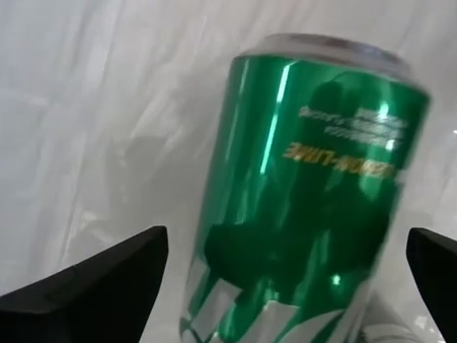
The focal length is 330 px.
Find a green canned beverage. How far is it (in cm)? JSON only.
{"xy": [325, 105], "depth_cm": 7.8}
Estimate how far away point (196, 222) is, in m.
0.15
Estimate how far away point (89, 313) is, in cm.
6.7
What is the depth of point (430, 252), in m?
0.09
